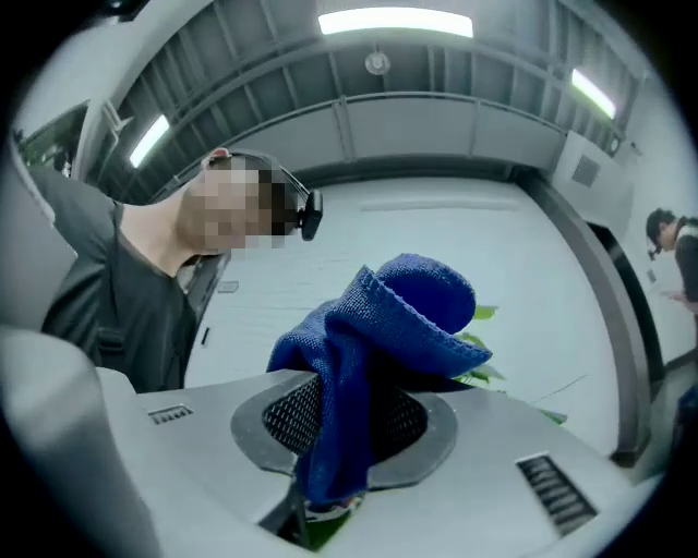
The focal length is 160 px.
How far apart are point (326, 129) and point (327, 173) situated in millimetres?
706

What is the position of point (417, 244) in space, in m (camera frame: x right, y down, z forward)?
(0.532, -0.280, 1.222)

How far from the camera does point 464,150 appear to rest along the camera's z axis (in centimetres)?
123.7

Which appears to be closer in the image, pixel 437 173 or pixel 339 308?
pixel 339 308

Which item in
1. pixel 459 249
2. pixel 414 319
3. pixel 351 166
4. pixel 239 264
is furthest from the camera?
pixel 351 166

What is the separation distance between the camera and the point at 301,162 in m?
1.540

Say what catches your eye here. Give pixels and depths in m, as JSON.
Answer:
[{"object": "cloth", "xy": [382, 327], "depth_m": 0.079}]

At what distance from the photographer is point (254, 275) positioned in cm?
139.4

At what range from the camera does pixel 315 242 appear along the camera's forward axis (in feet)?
4.753

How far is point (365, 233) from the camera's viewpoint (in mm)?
1387

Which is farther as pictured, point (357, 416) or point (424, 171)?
point (424, 171)

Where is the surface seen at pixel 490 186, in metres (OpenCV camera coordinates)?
(1.651, -1.098, 1.423)

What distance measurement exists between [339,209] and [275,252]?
78.9cm

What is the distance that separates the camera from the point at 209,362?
1009mm

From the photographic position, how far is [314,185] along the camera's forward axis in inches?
81.66

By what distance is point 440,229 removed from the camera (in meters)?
1.265

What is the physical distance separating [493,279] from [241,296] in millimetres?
1997

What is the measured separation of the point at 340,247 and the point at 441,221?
92.4 cm
